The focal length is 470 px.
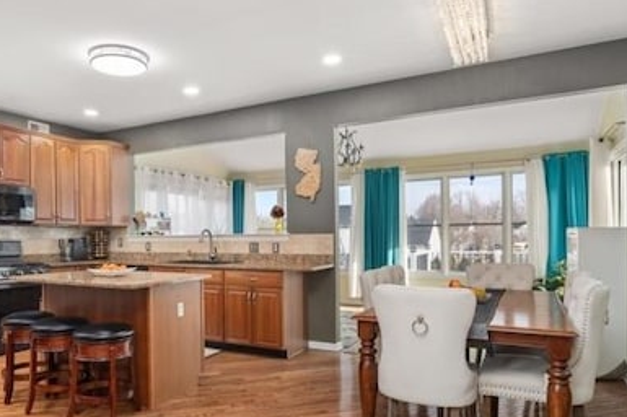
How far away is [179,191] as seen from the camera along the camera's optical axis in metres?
7.22

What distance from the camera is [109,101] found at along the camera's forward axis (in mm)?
5068

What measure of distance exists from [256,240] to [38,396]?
9.13ft

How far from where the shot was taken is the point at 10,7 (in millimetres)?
2870

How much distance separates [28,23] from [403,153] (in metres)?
6.01

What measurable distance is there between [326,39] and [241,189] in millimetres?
5183

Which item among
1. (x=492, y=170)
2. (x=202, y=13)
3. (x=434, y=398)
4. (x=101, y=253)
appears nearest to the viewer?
(x=434, y=398)

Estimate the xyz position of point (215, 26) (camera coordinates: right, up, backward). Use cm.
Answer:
(-71, 128, -338)

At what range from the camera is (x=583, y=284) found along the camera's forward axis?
107 inches

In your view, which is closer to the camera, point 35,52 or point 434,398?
point 434,398

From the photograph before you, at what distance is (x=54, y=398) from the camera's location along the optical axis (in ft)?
10.6

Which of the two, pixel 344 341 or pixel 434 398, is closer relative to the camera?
pixel 434 398

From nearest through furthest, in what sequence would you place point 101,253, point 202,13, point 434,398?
1. point 434,398
2. point 202,13
3. point 101,253

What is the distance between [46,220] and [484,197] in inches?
257

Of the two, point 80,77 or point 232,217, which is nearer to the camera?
point 80,77

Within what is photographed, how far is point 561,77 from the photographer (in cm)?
422

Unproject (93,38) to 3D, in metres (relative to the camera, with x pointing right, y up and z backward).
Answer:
(-1.63, 1.26, -3.39)

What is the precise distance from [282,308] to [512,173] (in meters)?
5.01

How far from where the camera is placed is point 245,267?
15.5ft

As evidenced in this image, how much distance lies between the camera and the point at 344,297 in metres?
8.50

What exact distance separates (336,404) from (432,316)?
4.36ft

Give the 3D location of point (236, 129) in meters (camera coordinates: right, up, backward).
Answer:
(-0.91, 0.91, -5.52)

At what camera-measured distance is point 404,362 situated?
2.46 m
